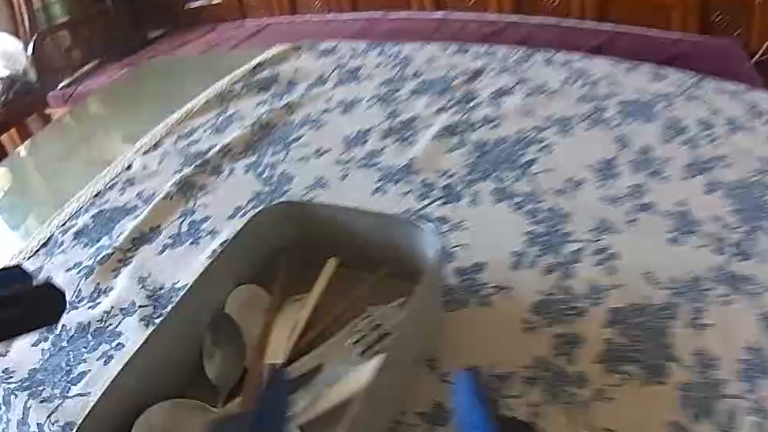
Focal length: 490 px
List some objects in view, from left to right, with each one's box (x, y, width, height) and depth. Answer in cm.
- purple seat cushion: [50, 11, 716, 96]; 80.6 cm
- metal spoon: [201, 311, 46, 97]; 27.1 cm
- wooden chopstick: [241, 259, 45, 152]; 26.0 cm

